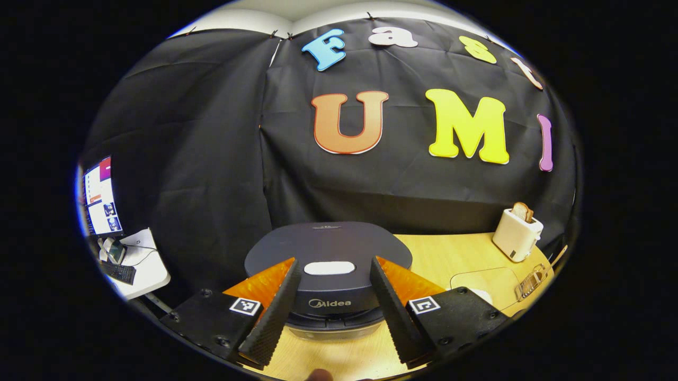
Along the camera's viewing axis, the wooden table at pixel (455,253) is 42 centimeters out.
The point at (362,151) lies at roughly 59 centimeters from the camera.
Of the point at (399,187) and the point at (285,81), the shallower in depth is the point at (399,187).
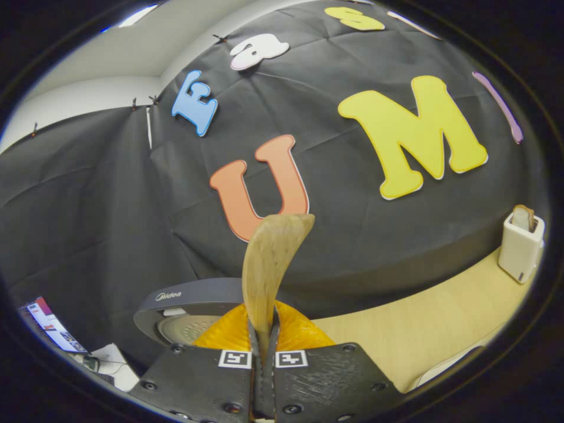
Along the camera's viewing axis, the point at (396,154) is 41 centimeters out.
The spoon at pixel (271,265) lies at roughly 10 centimeters from the camera.
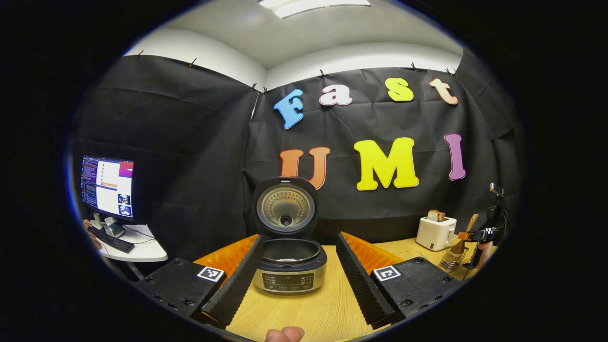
Along the camera's viewing axis, the open rice cooker at pixel (289,266) is 29 centimeters out.
The point at (360,274) lies at roughly 7 centimeters from the camera.
